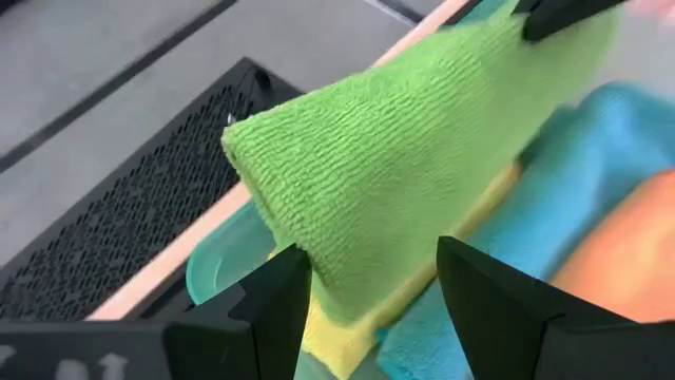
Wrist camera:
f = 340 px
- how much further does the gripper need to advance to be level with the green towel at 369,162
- 0.008 metres.
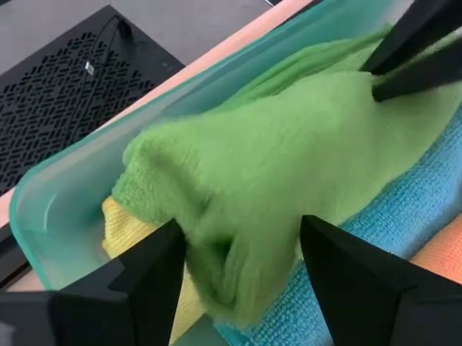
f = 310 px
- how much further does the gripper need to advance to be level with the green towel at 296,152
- 0.016 metres.
